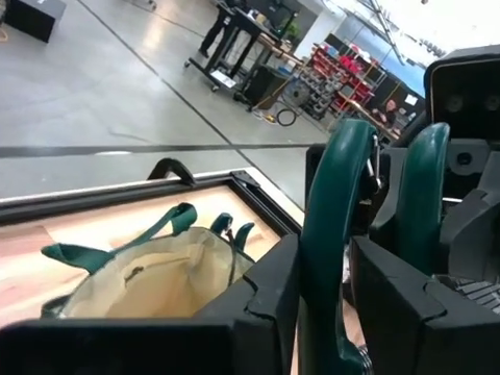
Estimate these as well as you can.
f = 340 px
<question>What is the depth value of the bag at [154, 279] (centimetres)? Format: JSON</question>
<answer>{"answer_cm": 32.4}</answer>
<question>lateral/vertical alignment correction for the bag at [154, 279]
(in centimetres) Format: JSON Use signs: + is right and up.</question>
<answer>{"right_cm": -14.7, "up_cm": -13.6}</answer>
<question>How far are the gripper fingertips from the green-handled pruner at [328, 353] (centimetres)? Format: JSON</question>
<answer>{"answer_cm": 3.1}</answer>
